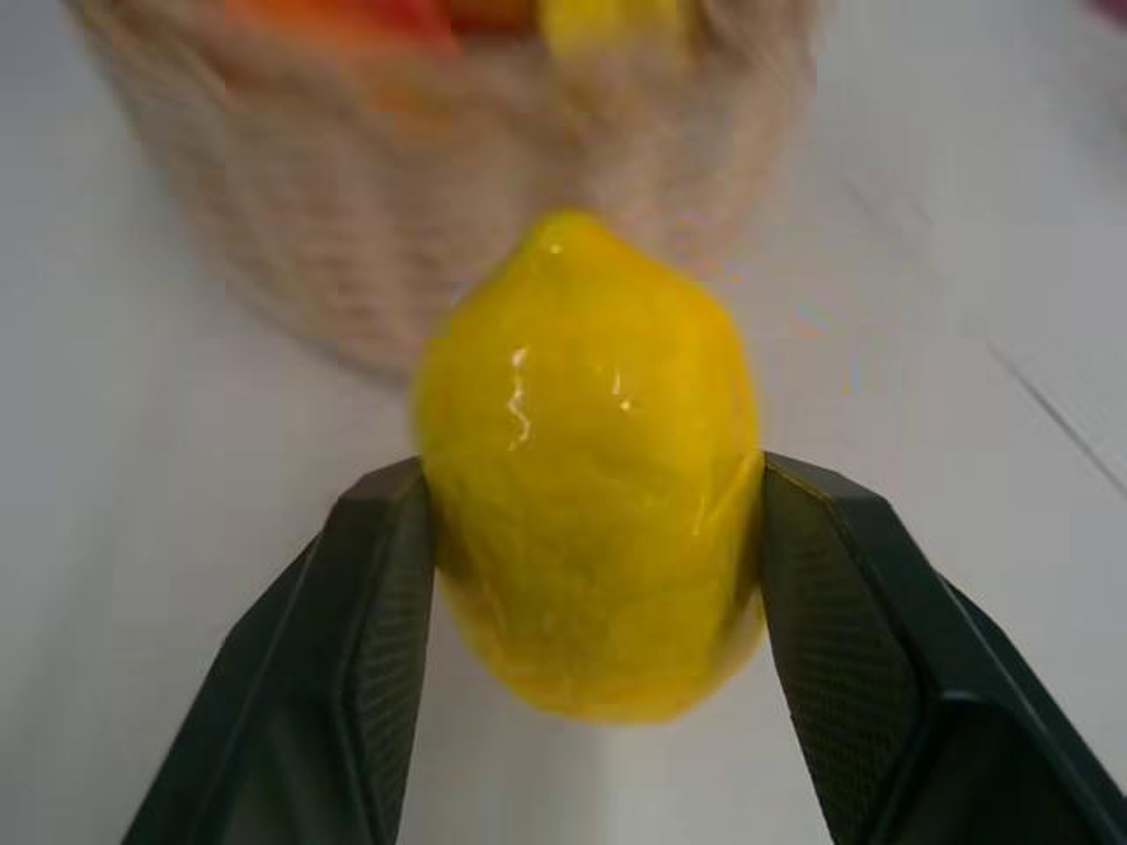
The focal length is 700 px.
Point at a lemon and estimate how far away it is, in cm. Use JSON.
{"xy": [590, 465], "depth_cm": 7.8}
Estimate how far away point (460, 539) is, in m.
0.086
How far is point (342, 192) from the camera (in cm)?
14.9
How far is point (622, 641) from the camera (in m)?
0.083
